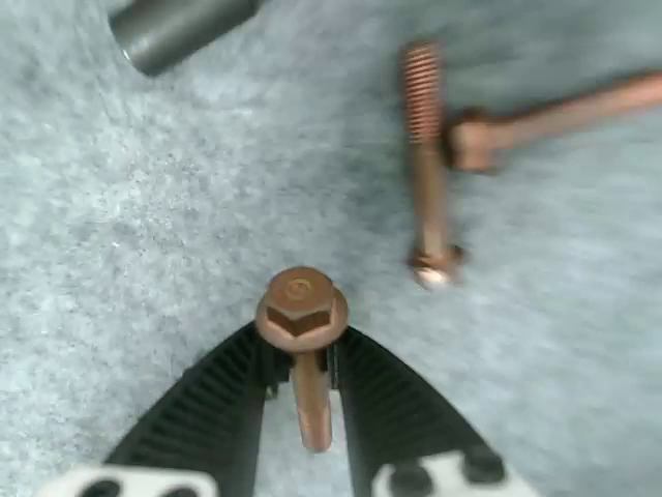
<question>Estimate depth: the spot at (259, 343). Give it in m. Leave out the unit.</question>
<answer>0.117</answer>
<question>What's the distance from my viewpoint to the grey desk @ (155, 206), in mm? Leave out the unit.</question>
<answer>158</answer>
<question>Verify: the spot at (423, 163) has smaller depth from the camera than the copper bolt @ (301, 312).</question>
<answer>No.</answer>
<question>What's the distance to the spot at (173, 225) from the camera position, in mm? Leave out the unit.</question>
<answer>161</answer>
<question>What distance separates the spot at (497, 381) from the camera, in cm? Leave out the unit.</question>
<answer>19.6</answer>
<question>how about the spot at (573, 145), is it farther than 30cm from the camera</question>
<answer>No.</answer>
